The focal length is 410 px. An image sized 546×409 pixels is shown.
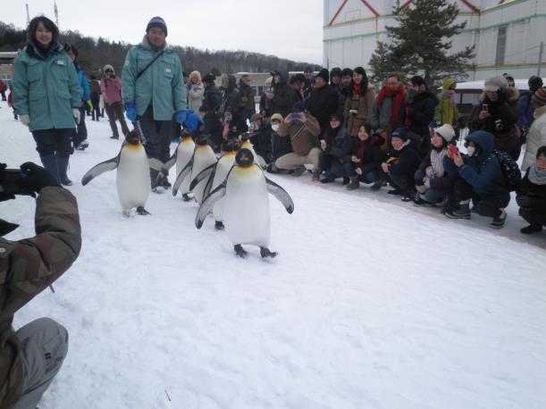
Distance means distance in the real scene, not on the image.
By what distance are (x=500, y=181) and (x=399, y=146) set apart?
1.18 metres

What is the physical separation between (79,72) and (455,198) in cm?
588

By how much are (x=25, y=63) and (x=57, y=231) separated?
3210 mm

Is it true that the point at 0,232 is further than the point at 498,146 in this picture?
No

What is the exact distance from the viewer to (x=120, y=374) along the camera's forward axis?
1.71 metres

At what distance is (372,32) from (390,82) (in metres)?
23.4

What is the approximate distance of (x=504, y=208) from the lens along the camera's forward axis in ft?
13.0

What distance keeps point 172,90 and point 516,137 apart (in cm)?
359

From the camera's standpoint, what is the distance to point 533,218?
3.52m

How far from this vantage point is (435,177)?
165 inches

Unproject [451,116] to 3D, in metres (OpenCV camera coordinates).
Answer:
(2.87, -1.42, 6.61)

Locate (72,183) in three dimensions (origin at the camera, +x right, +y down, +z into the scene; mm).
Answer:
(-2261, -237, 4641)

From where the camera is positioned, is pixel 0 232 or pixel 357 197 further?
pixel 357 197

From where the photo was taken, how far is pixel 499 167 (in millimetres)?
3742

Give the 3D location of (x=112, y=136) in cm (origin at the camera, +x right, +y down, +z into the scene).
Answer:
(-348, -148, 889)

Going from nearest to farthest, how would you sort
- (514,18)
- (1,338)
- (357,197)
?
(1,338) → (357,197) → (514,18)

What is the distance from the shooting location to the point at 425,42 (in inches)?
611

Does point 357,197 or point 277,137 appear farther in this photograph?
point 277,137

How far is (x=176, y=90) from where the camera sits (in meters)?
4.29

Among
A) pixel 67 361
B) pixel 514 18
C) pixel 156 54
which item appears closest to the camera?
pixel 67 361

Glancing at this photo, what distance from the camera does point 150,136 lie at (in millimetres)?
4289

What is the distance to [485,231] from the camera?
12.0ft

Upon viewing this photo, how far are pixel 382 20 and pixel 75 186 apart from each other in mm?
25005
